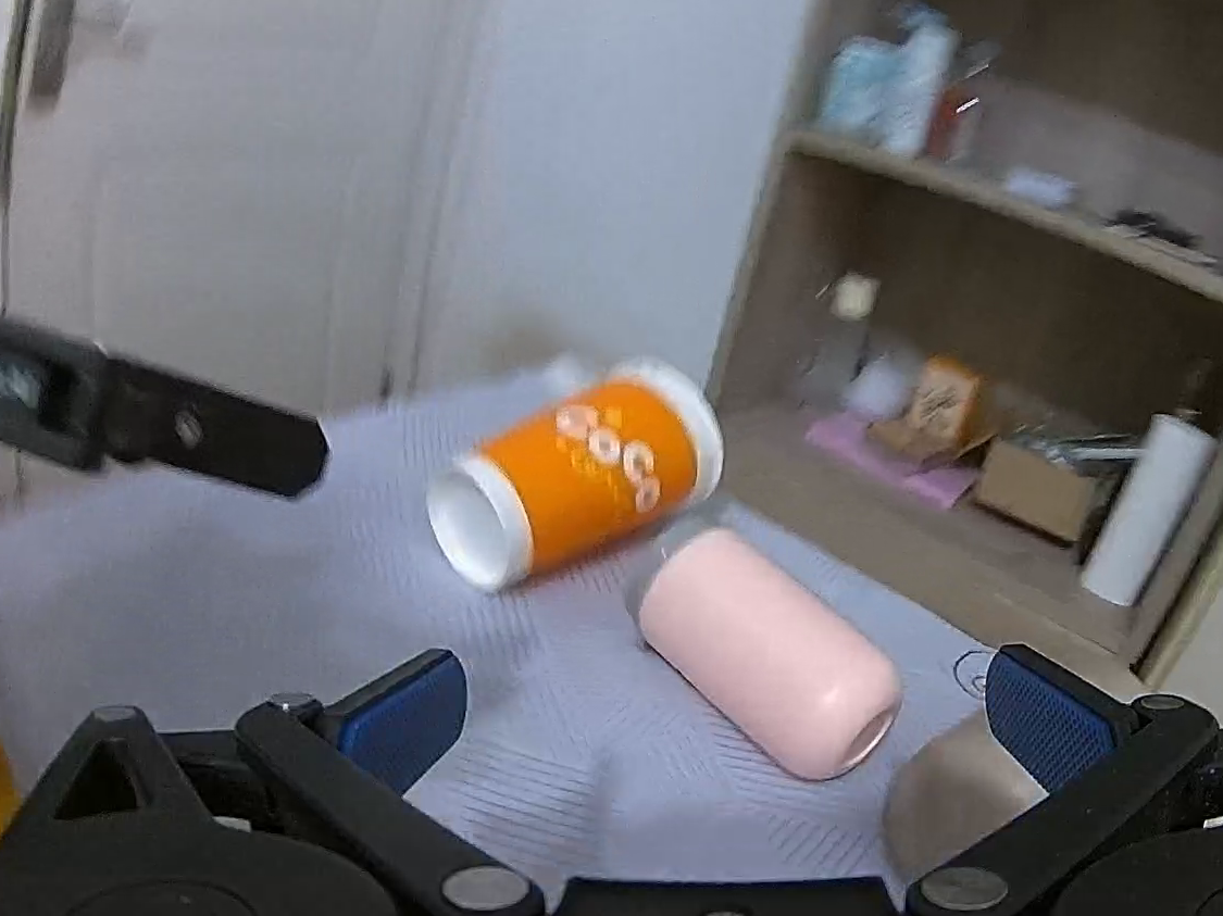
Scanning the image column by column from left to right, which do you reach first, the brown cup @ column 958, row 790 or the pink cup @ column 766, row 656? Return JSON.
=> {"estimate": "the pink cup"}
A person stands in front of the camera, facing it. Which of their hands, left or right, is farther from the brown cup @ column 958, row 790? Return JSON.
=> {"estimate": "right"}
